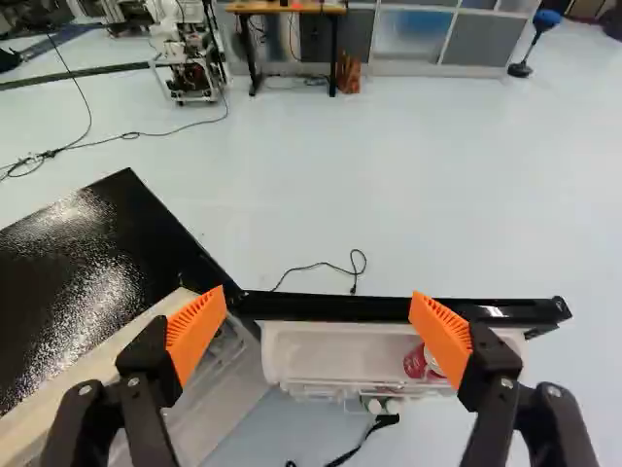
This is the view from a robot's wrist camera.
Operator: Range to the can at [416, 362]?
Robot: The camera is 0.38 m from the can at [416, 362].
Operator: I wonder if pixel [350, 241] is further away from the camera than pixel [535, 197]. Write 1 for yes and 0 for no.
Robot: 0
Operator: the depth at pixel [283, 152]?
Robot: Estimated at 1.94 m.
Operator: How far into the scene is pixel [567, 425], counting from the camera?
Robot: Approximately 0.09 m.
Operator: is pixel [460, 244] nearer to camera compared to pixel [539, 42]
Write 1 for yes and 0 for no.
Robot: 1
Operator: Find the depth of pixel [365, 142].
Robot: It's about 2.04 m away.
